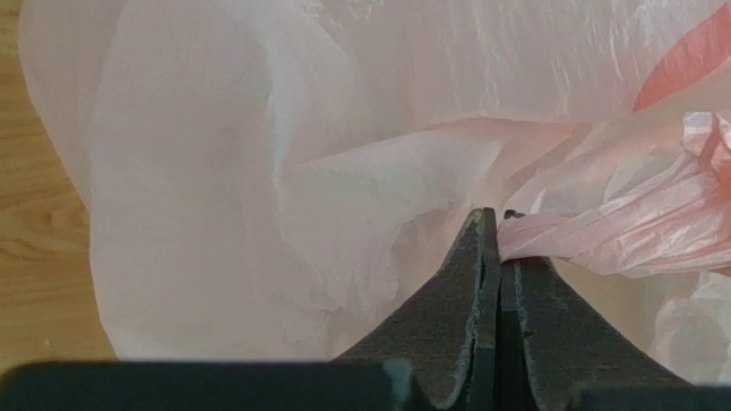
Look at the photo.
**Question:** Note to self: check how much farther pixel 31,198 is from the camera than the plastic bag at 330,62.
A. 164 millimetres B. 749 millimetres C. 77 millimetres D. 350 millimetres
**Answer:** A

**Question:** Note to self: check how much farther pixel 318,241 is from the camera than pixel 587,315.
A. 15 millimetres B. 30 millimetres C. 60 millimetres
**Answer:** C

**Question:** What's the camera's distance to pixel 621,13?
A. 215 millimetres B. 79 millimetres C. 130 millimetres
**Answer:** C

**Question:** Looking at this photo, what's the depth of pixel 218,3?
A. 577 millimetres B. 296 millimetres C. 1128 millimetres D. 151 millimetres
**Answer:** D

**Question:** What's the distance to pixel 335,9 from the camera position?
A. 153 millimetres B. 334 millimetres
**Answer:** A

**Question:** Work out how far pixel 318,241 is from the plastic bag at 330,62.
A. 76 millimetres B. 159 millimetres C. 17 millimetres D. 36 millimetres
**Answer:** D

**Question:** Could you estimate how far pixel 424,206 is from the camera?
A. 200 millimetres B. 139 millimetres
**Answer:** B

